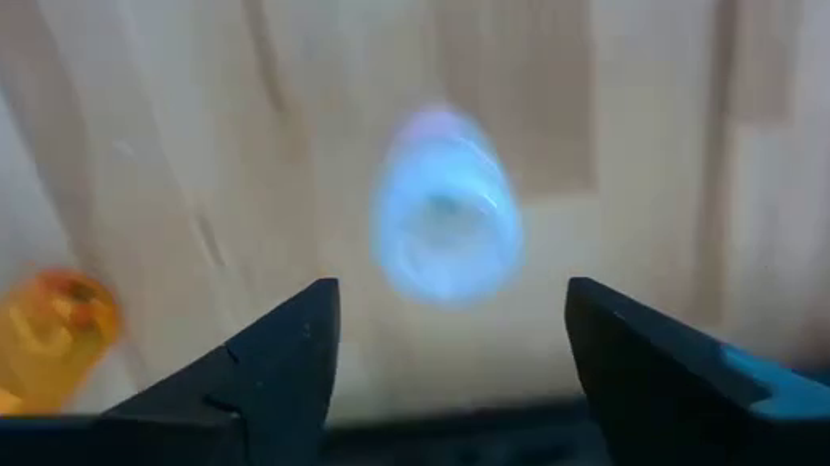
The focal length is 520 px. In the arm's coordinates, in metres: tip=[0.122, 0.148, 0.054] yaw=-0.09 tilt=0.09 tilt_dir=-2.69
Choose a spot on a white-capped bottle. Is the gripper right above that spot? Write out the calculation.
White-capped bottle: pixel (447, 221)
Spot straight below the gripper: (470, 293)
Error right in the image ~ -0.006 m
Error up in the image ~ 0.017 m
Image right, in the arm's axes = (cos(yaw), sin(yaw)) = (cos(-0.09), sin(-0.09)) = (0.996, -0.090)
Image up, in the arm's axes = (-sin(yaw), cos(yaw)) = (0.090, 0.996)
Move = error right * image right + error up * image up = -0.006 * (0.996, -0.090) + 0.017 * (0.090, 0.996) = (-0.004, 0.017) m
Target = tip + move = (0.122, 0.148) + (-0.004, 0.017) = (0.118, 0.165) m
Distance to move = sqrt((-0.004)**2 + 0.017**2) = 0.017 m
Lined up (within 0.02 m)? 0.017 < 0.02, so yes
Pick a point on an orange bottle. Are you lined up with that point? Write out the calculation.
Orange bottle: pixel (44, 335)
Spot straight below the gripper: (470, 293)
Error right in the image ~ -0.131 m
Error up in the image ~ -0.037 m
Image right, in the arm's axes = (cos(yaw), sin(yaw)) = (cos(-0.09), sin(-0.09)) = (0.996, -0.090)
Image up, in the arm's axes = (-sin(yaw), cos(yaw)) = (0.090, 0.996)
Move = error right * image right + error up * image up = -0.131 * (0.996, -0.090) + (-0.037) * (0.090, 0.996) = (-0.134, -0.025) m
Target = tip + move = (0.122, 0.148) + (-0.134, -0.025) = (-0.012, 0.123) m
Distance to move = sqrt((-0.134)**2 + (-0.025)**2) = 0.136 m
Lined up (within 0.02 m)? 0.136 >= 0.02, so no
